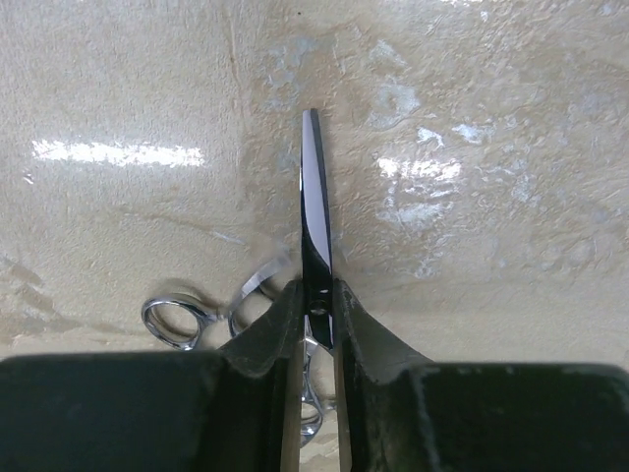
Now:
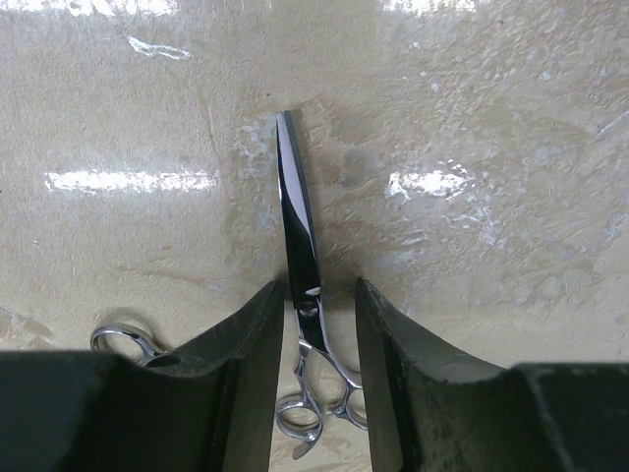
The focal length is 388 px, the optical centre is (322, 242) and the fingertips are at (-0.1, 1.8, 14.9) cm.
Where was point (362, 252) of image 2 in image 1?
[386, 203]
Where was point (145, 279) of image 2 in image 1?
[148, 224]
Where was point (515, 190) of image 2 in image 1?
[556, 141]
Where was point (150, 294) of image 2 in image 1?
[153, 241]
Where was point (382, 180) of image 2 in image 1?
[416, 122]
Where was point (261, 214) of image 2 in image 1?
[281, 155]
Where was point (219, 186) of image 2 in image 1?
[237, 119]
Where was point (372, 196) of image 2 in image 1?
[404, 139]
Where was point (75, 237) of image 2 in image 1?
[71, 171]
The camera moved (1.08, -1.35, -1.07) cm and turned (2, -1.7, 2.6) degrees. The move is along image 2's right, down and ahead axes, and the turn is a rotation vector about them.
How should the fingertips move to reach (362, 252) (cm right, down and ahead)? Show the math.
In image 1: (386, 203)
Lens distortion: small
Without the rotation = (386, 203) rotated by (-2, 1.7, -2.6) degrees = (396, 213)
Parallax in y = 213 - 252 = -39 px
Pixels from centre = 213 - 242 = -29 px
Depth = (focal length * move down - pixels from centre * move ahead) / parallax = (388 * (-1.35) - (-29) * (-1.07)) / (-39) = (-523.8 - 31.03) / (-39) = -554.83 / (-39) = 14.2 cm
Right of the camera = (x - centre x) * depth / focal length = (362 - 322) * 14.2 / 388 = 1.5 cm
Down from the camera = (y - centre y) * depth / focal length = (252 - 242) * 14.2 / 388 = 0.4 cm
Offset = (right, down, depth) - fingertips = (1.5, 0.4, 14.2) - (-0.1, 1.8, 14.9) = (1.6, -1.4, -0.7) cm
Between the fingers? maybe
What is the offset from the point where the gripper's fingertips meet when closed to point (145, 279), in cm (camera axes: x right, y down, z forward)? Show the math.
In image 1: (148, 224)
Lens distortion: small
Without the rotation = (148, 224) rotated by (-2, 1.7, -2.6) degrees = (161, 245)
Parallax in y = 245 - 279 = -34 px
Pixels from centre = 245 - 242 = 3 px
Depth = (focal length * move down - pixels from centre * move ahead) / parallax = (388 * (-1.35) - 3 * (-1.07)) / (-34) = (-523.8 - (-3.21)) / (-34) = -520.59 / (-34) = 15.3 cm
Right of the camera = (x - centre x) * depth / focal length = (145 - 322) * 15.3 / 388 = -7.0 cm
Down from the camera = (y - centre y) * depth / focal length = (279 - 242) * 15.3 / 388 = 1.5 cm
Offset = (right, down, depth) - fingertips = (-7.0, 1.5, 15.3) - (-0.1, 1.8, 14.9) = (-6.9, -0.3, 0.4) cm
Between the fingers? no
